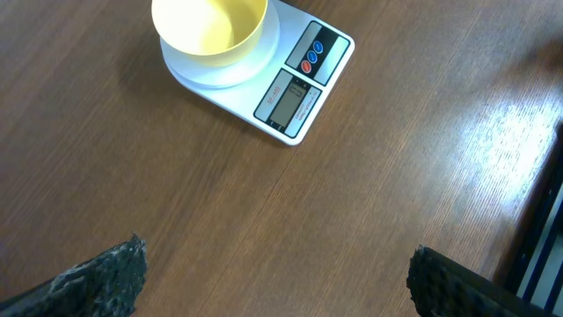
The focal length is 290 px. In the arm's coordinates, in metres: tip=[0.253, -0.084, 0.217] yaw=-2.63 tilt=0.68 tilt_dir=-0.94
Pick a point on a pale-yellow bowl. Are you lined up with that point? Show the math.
Pale-yellow bowl: pixel (209, 27)
Where the gripper would land, going straight down: (299, 234)
Offset right in the image ≈ -0.102 m
Offset up in the image ≈ 0.231 m
Image right, in the arm's axes = (cos(yaw), sin(yaw)) = (cos(-2.63), sin(-2.63)) = (-0.872, -0.490)
Image up, in the arm's axes = (-sin(yaw), cos(yaw)) = (0.490, -0.872)
Move = offset right * image right + offset up * image up = -0.102 * (-0.872, -0.490) + 0.231 * (0.490, -0.872) = (0.202, -0.151) m
Target = tip + move = (0.253, -0.084) + (0.202, -0.151) = (0.455, -0.235) m
Length of the move = sqrt(0.202^2 + (-0.151)^2) = 0.252 m
Lined up (within 0.02 m)? 0.252 >= 0.02, so no
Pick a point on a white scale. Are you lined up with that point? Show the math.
White scale: pixel (273, 88)
Where the gripper would land, going straight down: (299, 234)
Offset right in the image ≈ -0.030 m
Offset up in the image ≈ 0.164 m
Image right, in the arm's axes = (cos(yaw), sin(yaw)) = (cos(-2.63), sin(-2.63)) = (-0.872, -0.490)
Image up, in the arm's axes = (-sin(yaw), cos(yaw)) = (0.490, -0.872)
Move = offset right * image right + offset up * image up = -0.030 * (-0.872, -0.490) + 0.164 * (0.490, -0.872) = (0.107, -0.128) m
Target = tip + move = (0.253, -0.084) + (0.107, -0.128) = (0.360, -0.212) m
Length of the move = sqrt(0.107^2 + (-0.128)^2) = 0.167 m
Lined up (within 0.02 m)? 0.167 >= 0.02, so no
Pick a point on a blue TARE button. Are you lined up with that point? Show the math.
Blue TARE button: pixel (318, 45)
Where the gripper would land, going straight down: (299, 234)
Offset right in the image ≈ 0.023 m
Offset up in the image ≈ 0.220 m
Image right, in the arm's axes = (cos(yaw), sin(yaw)) = (cos(-2.63), sin(-2.63)) = (-0.872, -0.490)
Image up, in the arm's axes = (-sin(yaw), cos(yaw)) = (0.490, -0.872)
Move = offset right * image right + offset up * image up = 0.023 * (-0.872, -0.490) + 0.220 * (0.490, -0.872) = (0.088, -0.203) m
Target = tip + move = (0.253, -0.084) + (0.088, -0.203) = (0.341, -0.287) m
Length of the move = sqrt(0.088^2 + (-0.203)^2) = 0.221 m
Lined up (within 0.02 m)? 0.221 >= 0.02, so no
